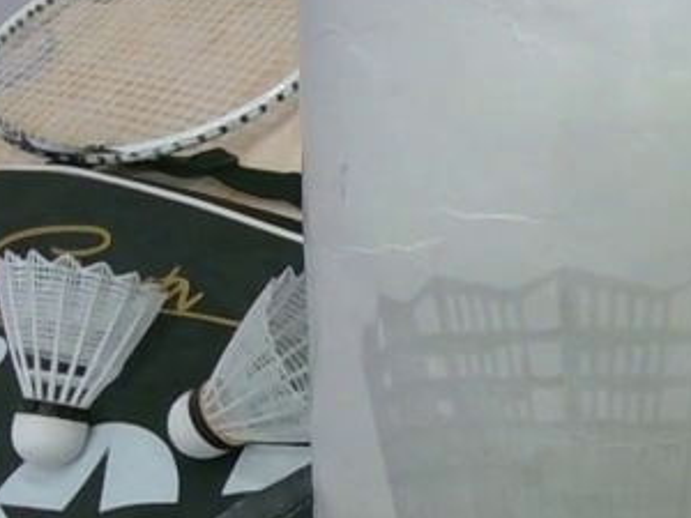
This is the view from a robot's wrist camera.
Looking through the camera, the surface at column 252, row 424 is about 36.1 cm away.
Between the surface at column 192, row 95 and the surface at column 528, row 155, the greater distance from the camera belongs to the surface at column 192, row 95.
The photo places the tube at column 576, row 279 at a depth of 8.1 cm.
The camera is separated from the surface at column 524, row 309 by 8.2 cm.
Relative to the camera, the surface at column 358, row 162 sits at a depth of 8.9 cm.
